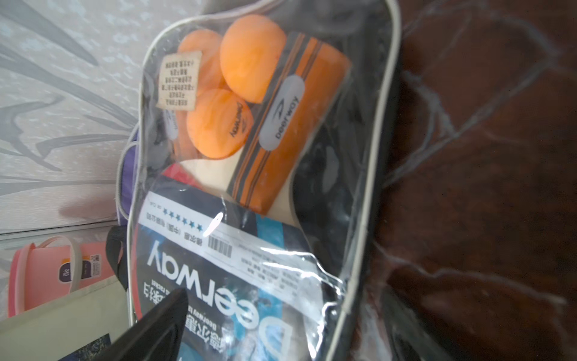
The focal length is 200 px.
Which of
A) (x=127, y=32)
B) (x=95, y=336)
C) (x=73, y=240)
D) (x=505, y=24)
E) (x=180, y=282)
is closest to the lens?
(x=505, y=24)

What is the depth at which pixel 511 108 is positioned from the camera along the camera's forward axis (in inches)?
2.64

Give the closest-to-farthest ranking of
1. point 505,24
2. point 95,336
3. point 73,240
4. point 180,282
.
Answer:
point 505,24
point 180,282
point 95,336
point 73,240

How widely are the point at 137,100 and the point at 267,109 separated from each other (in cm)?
23.6

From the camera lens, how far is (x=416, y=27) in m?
0.085

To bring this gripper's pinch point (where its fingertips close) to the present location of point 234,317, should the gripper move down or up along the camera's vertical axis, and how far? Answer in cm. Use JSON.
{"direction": "down", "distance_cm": 2.9}

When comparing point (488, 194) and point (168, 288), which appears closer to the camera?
point (488, 194)

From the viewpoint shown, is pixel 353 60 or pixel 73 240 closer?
pixel 353 60

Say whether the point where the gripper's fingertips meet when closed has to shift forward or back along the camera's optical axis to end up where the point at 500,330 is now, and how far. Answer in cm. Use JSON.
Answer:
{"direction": "back", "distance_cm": 2.5}

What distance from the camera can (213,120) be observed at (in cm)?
12.0

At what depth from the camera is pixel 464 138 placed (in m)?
0.075

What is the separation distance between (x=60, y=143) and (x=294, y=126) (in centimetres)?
37.7

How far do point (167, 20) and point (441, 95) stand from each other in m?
0.216

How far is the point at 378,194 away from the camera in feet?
0.288

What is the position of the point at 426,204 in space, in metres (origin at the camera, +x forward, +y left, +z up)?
(0.084, -0.060, -0.009)

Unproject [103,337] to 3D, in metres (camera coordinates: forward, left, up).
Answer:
(0.250, 0.222, -0.181)

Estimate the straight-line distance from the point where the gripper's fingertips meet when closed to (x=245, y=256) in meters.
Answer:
0.034

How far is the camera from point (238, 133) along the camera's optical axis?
0.113 metres

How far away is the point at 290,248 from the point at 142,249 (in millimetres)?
131

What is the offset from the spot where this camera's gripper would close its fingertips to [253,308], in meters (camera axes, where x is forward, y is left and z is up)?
(0.025, 0.018, -0.020)

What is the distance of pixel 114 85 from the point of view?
0.225 meters

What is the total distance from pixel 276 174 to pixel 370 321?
3.38 inches

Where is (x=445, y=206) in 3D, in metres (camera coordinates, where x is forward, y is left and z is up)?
(0.080, -0.065, -0.009)

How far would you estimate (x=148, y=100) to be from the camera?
153mm

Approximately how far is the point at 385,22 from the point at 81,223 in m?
0.896

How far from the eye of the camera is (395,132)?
9.2 cm

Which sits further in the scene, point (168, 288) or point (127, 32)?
point (127, 32)
